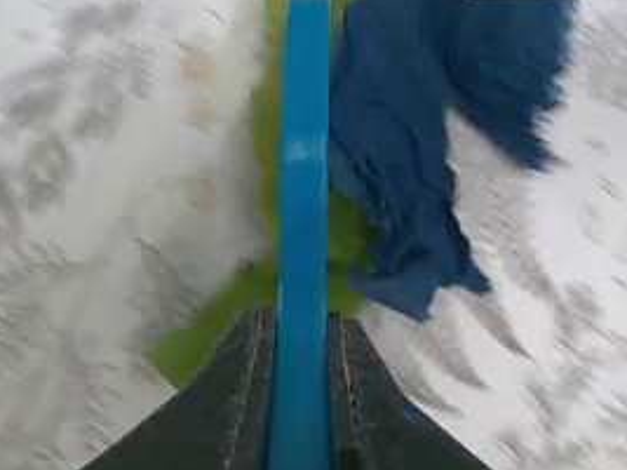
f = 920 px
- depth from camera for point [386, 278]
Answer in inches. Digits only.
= 11.8
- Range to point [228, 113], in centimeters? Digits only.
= 29.9
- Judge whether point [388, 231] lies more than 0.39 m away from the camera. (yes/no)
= No.
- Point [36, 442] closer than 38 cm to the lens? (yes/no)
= Yes.
